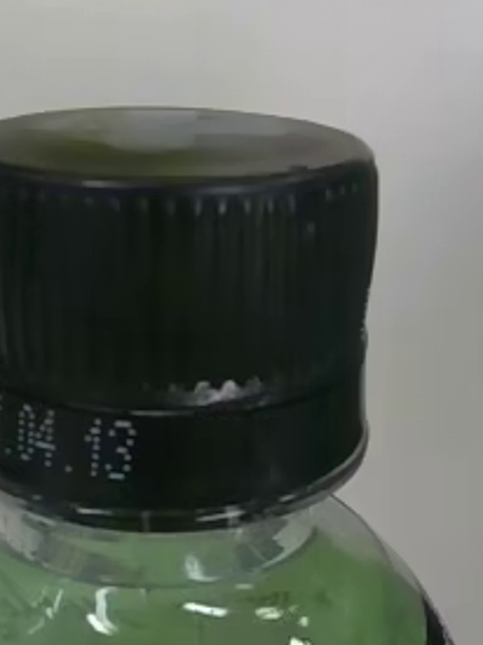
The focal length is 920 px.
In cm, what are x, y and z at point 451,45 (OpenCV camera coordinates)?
(10.3, -13.5, 49.4)

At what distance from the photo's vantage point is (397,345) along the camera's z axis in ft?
1.443

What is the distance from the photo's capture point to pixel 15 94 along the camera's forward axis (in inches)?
16.64

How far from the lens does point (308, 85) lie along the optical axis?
46.5cm

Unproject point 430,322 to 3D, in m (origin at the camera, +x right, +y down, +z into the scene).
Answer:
(0.088, 0.001, 0.448)

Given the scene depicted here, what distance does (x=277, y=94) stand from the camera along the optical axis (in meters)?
0.460

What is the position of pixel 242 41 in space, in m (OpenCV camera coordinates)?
(-0.001, -0.131, 0.463)

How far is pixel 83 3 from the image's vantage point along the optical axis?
445 mm

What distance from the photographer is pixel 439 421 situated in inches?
17.13

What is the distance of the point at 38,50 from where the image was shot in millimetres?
432

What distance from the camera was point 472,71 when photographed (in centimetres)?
49.4

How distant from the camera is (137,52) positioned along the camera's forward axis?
44.5cm
